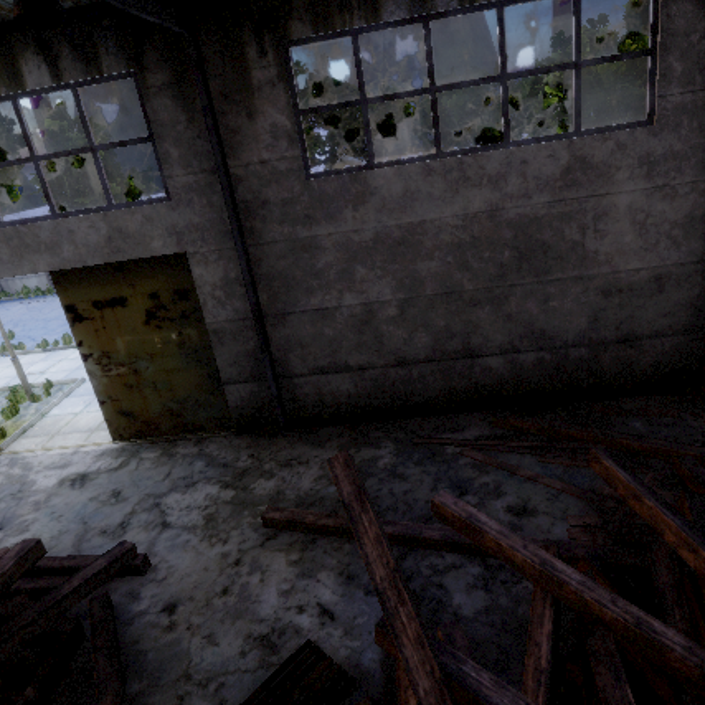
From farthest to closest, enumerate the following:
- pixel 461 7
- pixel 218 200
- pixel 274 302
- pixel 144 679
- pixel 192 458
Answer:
pixel 192 458, pixel 274 302, pixel 218 200, pixel 461 7, pixel 144 679

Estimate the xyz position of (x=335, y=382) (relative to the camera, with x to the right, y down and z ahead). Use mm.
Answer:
(-321, 561, 10336)

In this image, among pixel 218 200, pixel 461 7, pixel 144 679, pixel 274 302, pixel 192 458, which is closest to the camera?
pixel 144 679

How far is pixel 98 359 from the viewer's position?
10.8 metres

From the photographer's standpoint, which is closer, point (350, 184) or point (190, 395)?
point (350, 184)

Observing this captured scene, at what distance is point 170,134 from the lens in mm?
8695

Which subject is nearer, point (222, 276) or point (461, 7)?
point (461, 7)

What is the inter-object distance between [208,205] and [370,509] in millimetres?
6300

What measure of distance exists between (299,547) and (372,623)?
173 cm

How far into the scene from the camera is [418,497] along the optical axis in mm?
8370

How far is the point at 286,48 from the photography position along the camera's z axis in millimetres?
8076

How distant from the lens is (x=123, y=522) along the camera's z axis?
9.03 meters

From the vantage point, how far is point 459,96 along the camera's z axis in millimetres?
24330

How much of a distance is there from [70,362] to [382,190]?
43.3ft

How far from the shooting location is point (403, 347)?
9.92 metres

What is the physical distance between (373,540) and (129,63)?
8117 mm

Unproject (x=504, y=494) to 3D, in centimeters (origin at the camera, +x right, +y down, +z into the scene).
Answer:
(231, 215, 812)

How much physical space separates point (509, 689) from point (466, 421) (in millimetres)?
6162

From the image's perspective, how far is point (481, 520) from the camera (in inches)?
229

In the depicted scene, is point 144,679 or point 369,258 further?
point 369,258

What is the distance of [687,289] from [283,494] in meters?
7.77

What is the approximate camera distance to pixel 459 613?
639 centimetres

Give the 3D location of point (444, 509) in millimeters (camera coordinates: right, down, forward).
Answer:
(1046, 1762, 6045)
